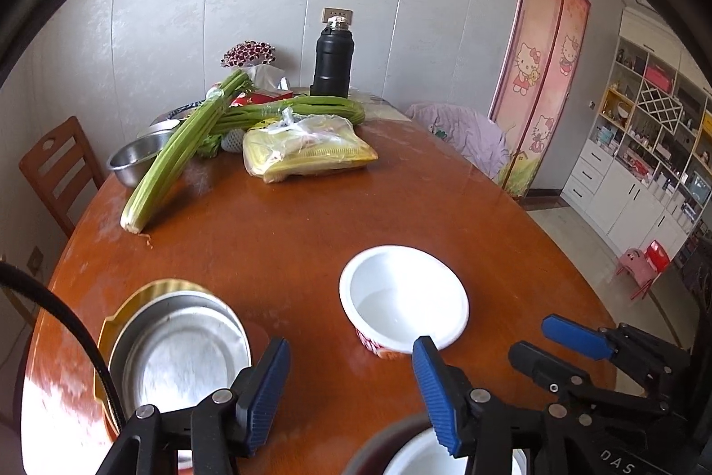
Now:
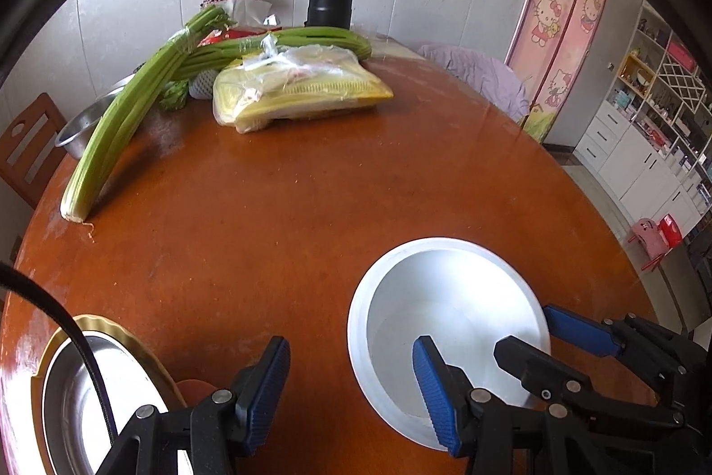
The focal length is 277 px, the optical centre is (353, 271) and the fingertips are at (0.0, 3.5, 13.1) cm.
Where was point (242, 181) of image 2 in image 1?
[269, 215]
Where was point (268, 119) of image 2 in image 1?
[286, 174]
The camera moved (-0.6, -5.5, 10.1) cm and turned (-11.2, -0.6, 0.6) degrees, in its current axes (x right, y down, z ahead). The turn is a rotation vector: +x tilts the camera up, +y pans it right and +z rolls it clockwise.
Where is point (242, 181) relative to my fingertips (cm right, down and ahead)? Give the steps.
Match in image 1: (269, 215)
Lens distortion: too large to triangulate
Estimated depth: about 23.0 cm
Right of the camera: about -10.2 cm
Down from the camera: about -8.3 cm
Offset = (right, down, depth) - fingertips = (-10.2, -8.3, 23.0) - (0.0, 3.5, 13.1) = (-10.2, -11.8, 9.9) cm
Between the fingers? no
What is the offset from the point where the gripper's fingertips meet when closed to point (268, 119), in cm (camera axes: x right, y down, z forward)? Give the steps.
Match in image 1: (286, 174)
Lens distortion: too large to triangulate
Estimated depth: about 26.5 cm
Right of the camera: about -9.5 cm
Down from the camera: about -16.9 cm
Offset = (right, down, depth) - fingertips = (-9.5, -16.9, 26.5) - (0.0, 3.5, 13.1) = (-9.5, -20.4, 13.4) cm
Between the fingers? no
